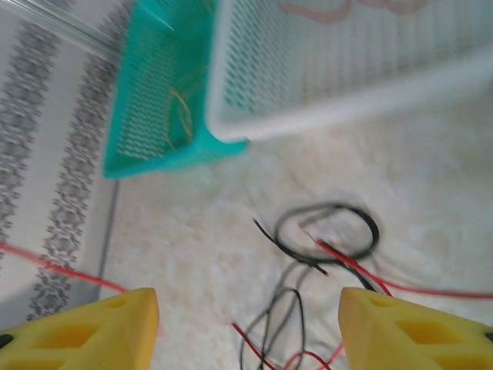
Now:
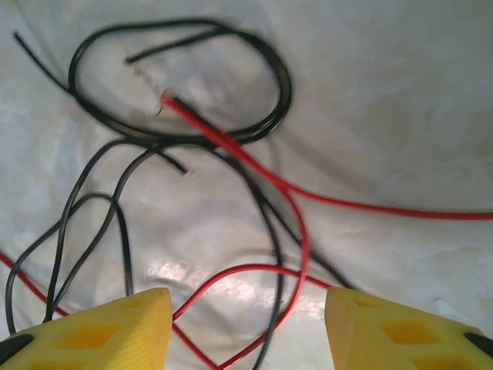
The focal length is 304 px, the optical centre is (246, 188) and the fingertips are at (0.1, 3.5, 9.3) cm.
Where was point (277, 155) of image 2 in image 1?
[377, 265]
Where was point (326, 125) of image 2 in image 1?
[401, 247]
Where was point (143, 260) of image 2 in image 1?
[311, 330]
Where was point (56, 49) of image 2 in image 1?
[268, 223]
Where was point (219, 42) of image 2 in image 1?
[341, 212]
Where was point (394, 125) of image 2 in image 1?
[439, 244]
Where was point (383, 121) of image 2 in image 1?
[432, 242]
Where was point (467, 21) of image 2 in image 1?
[466, 187]
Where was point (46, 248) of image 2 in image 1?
[260, 324]
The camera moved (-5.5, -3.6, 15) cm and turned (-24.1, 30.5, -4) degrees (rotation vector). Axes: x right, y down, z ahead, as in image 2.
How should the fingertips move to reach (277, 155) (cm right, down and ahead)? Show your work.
Same point in image 1: (377, 265)
Lens distortion: small
With the camera's turn undone = (377, 265) rotated by (24.1, -30.5, 4) degrees = (204, 134)
Disparity in x = 204 - 277 = -73 px
Pixels from centre = 204 - 246 = -42 px
Depth = (focal length * move right - pixels from centre * move ahead) / disparity = (304 * (-5.5) - (-42) * 15) / (-73) = (-1672 - (-630)) / (-73) = -1042 / (-73) = 14.3 cm
Right of the camera = (x - centre x) * depth / focal length = (277 - 246) * 14.3 / 304 = 1.5 cm
Down from the camera = (y - centre y) * depth / focal length = (155 - 188) * 14.3 / 304 = -1.6 cm
Offset = (right, down, depth) - fingertips = (1.5, -1.6, 14.3) - (0.1, 3.5, 9.3) = (1.4, -5.1, 5.0) cm
Between the fingers? no
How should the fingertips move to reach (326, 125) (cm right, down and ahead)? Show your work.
Same point in image 1: (401, 247)
Lens distortion: small
With the camera's turn undone = (401, 247) rotated by (24.1, -30.5, 4) degrees = (226, 119)
Disparity in x = 226 - 326 = -100 px
Pixels from centre = 226 - 246 = -20 px
Depth = (focal length * move right - pixels from centre * move ahead) / disparity = (304 * (-5.5) - (-20) * 15) / (-100) = (-1672 - (-300)) / (-100) = -1372 / (-100) = 13.7 cm
Right of the camera = (x - centre x) * depth / focal length = (326 - 246) * 13.7 / 304 = 3.6 cm
Down from the camera = (y - centre y) * depth / focal length = (125 - 188) * 13.7 / 304 = -2.8 cm
Offset = (right, down, depth) - fingertips = (3.6, -2.8, 13.7) - (0.1, 3.5, 9.3) = (3.5, -6.3, 4.4) cm
Between the fingers? no
